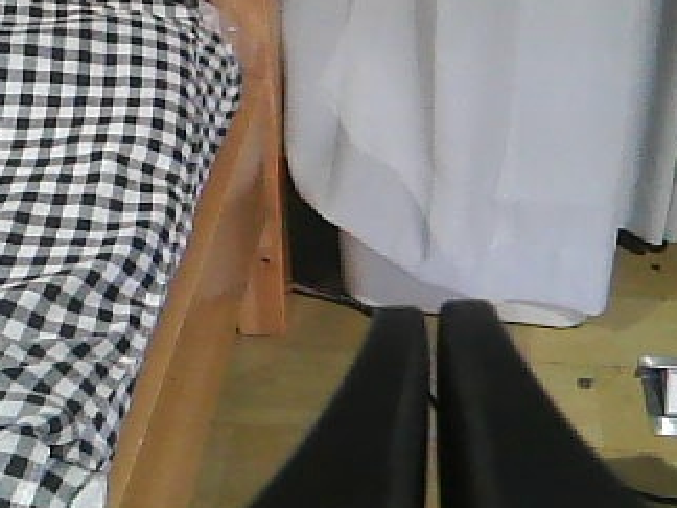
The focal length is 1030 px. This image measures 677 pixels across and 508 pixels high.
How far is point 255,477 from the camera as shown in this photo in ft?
4.08

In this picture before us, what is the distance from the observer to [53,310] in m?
0.68

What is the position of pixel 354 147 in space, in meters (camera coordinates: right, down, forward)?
(0.018, -0.122, 1.191)

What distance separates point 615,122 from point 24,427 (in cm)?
79.9

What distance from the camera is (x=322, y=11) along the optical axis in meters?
1.14

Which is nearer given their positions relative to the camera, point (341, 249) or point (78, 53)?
point (78, 53)

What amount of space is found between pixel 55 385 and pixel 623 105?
0.78 metres

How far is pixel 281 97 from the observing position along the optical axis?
3.835 ft

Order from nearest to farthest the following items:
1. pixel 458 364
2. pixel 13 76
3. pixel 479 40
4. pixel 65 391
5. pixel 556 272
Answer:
pixel 458 364
pixel 65 391
pixel 13 76
pixel 479 40
pixel 556 272

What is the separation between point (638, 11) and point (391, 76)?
0.928 feet

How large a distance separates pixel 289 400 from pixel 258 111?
1.336ft

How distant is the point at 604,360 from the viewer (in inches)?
53.55

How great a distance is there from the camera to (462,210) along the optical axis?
1.22 m

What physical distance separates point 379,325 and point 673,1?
119.2 centimetres

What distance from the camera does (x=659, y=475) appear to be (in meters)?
1.23

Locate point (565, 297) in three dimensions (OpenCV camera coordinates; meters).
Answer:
(0.291, 0.057, 1.326)

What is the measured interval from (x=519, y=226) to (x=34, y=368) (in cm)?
75.4

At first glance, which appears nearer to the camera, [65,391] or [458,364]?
[458,364]

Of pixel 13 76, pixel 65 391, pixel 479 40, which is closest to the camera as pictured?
pixel 65 391

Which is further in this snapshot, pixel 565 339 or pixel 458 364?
pixel 565 339

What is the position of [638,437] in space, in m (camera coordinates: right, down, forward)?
(0.364, 0.222, 1.271)

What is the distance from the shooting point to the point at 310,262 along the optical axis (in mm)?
1411

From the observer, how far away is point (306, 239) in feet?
4.58
